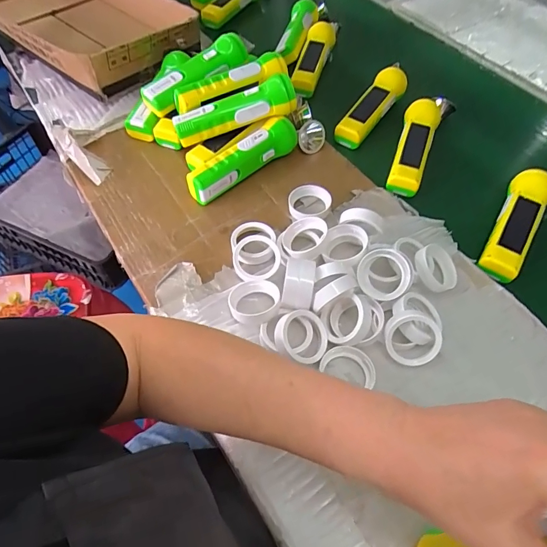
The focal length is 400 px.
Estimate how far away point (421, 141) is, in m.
0.514
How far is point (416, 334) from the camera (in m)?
0.380
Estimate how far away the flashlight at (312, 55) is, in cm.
64.4
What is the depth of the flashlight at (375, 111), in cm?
57.8
